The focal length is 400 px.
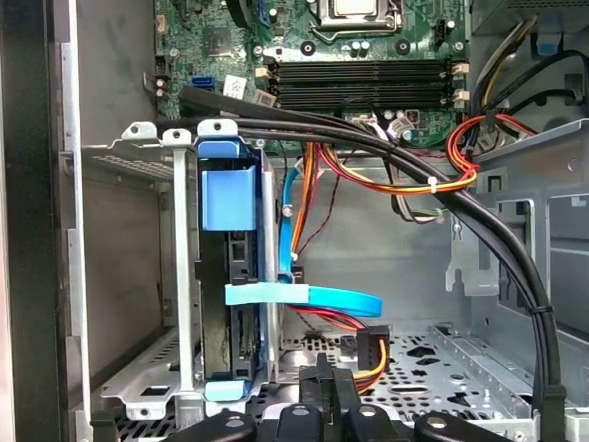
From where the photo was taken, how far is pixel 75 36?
163 millimetres

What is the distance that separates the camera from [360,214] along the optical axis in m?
0.330

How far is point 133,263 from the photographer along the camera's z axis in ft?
0.883

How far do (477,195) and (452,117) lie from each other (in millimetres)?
66

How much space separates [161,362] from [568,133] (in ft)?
0.799

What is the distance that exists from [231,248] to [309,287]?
1.56 inches

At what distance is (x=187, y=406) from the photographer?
6.87 inches

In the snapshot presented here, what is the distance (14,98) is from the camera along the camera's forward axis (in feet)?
0.518

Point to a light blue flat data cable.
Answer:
(314, 296)

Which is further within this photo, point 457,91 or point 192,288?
point 457,91

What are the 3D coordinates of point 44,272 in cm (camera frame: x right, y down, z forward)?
(-9.9, 2.1, 15.8)

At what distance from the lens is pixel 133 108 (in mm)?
277

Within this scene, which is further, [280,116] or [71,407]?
[280,116]

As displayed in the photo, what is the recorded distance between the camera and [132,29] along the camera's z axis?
27.9 centimetres

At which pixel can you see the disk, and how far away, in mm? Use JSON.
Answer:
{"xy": [229, 315], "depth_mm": 179}

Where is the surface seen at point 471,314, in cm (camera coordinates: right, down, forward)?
(14.4, 7.6, 31.5)

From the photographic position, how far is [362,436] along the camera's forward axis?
0.094m

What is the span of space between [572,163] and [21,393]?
0.267 metres

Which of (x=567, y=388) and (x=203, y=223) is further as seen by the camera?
(x=567, y=388)
